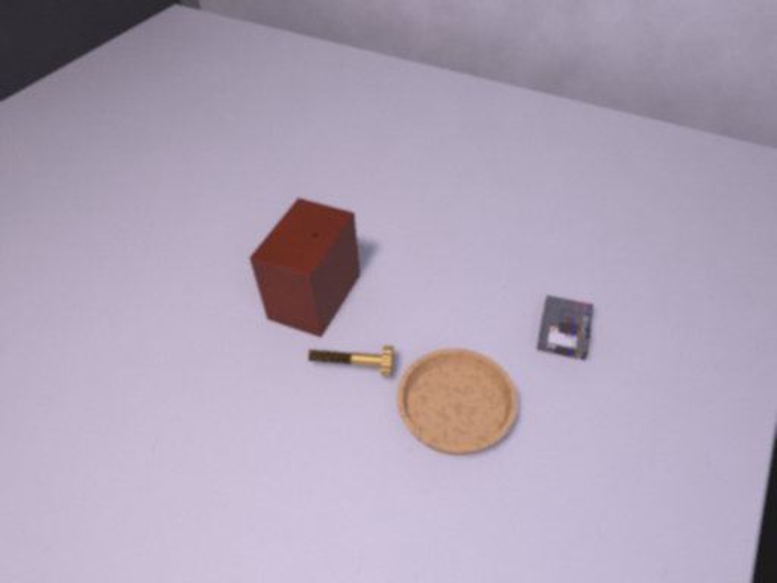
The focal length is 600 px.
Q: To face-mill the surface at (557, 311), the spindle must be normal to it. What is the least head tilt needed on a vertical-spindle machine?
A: Approx. 0°.
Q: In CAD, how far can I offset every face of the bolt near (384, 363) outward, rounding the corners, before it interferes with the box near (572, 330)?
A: Approx. 11.1 centimeters.
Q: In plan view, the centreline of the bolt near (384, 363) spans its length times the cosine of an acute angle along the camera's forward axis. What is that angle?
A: Approx. 81°.
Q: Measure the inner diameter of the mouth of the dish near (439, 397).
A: Approx. 7.7 centimeters.
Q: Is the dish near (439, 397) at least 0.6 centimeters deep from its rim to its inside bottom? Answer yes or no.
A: Yes.
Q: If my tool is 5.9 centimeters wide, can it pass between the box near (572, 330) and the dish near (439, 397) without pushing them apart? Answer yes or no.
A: No.
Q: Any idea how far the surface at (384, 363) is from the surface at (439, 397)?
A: Approx. 4.7 centimeters.
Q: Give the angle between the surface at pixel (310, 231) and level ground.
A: Approx. 1°.
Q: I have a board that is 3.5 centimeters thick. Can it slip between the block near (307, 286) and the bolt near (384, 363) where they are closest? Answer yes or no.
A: No.
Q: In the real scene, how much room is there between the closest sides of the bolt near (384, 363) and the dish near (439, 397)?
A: Approx. 0.9 centimeters.
